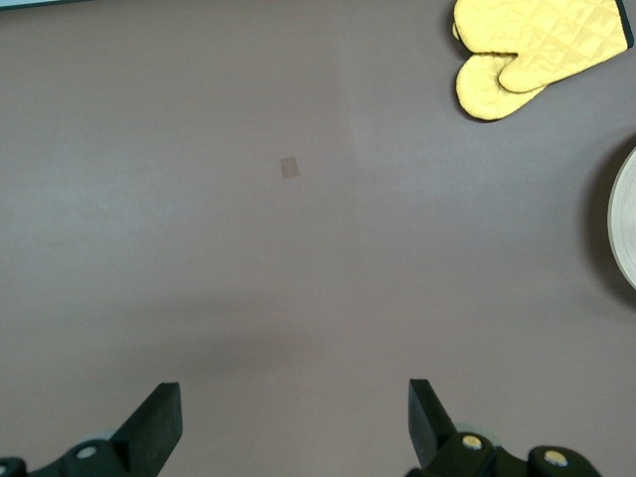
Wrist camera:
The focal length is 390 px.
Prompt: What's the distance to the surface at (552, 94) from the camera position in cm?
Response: about 56.6 cm

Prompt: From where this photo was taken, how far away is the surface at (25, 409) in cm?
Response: about 61.7 cm

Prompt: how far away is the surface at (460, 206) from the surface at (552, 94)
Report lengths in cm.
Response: about 21.1 cm

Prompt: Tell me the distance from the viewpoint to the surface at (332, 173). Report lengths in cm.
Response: about 58.2 cm

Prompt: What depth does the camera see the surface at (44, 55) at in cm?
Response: about 58.6 cm

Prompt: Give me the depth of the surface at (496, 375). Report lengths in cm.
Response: about 59.1 cm

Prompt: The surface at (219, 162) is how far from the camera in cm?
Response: about 58.7 cm

